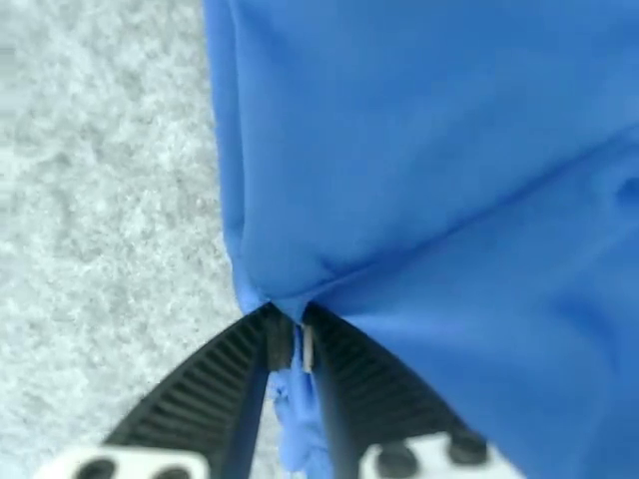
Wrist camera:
[request] The spot at pixel (110, 46) is how far from the camera (meters)? Tell me briefly.
[reply] Roughly 0.121 m from the viewpoint.
[request] Do you think the spot at pixel (498, 47) or the spot at pixel (493, 339) is closer to the camera? Tell me briefly.
[reply] Looks like the spot at pixel (498, 47).
[request] depth from camera for the spot at pixel (583, 453)
I need it in meters. Tell me briefly.
[reply] 0.151 m.
[request] Could you tell me how far apart the spot at pixel (193, 69) and the spot at pixel (498, 47) really are (meters)? Tell me briefly.
[reply] About 0.082 m.
[request] quick q: the spot at pixel (193, 69) under 0.2 m from the cam?
[reply] Yes.
[request] If you measured straight from the spot at pixel (583, 453) to the spot at pixel (199, 107) with a ruler, what would you get (meters)? Tell me briefly.
[reply] 0.165 m or so.
